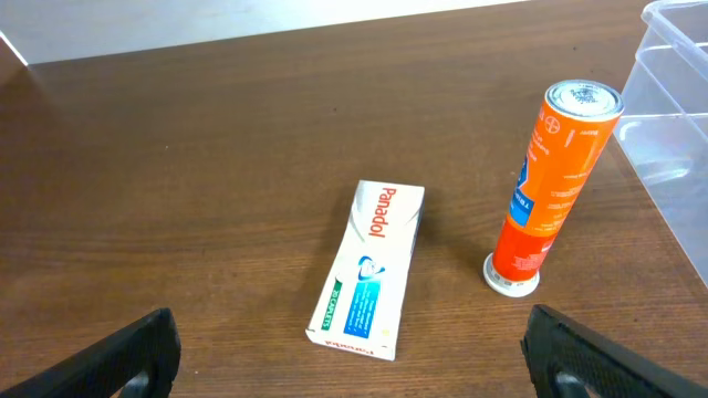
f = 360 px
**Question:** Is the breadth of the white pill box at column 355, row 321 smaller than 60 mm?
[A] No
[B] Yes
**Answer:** [B] Yes

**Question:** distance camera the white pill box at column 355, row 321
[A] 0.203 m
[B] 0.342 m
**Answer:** [A] 0.203 m

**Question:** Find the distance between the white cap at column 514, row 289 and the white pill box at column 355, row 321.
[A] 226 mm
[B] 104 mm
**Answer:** [B] 104 mm

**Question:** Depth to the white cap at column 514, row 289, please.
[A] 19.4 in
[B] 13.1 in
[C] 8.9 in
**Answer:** [C] 8.9 in

